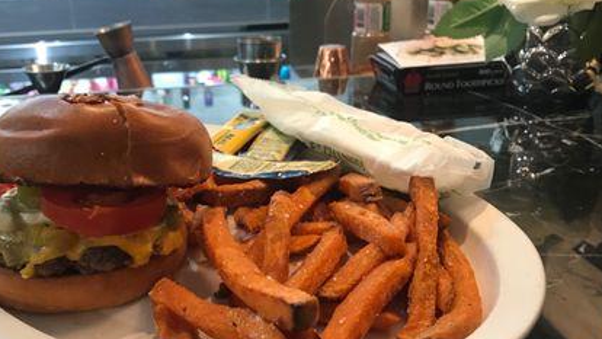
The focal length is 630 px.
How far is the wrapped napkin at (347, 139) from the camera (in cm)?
36.4
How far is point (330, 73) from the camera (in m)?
0.740
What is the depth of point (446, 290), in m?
0.269
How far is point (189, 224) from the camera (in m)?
0.344
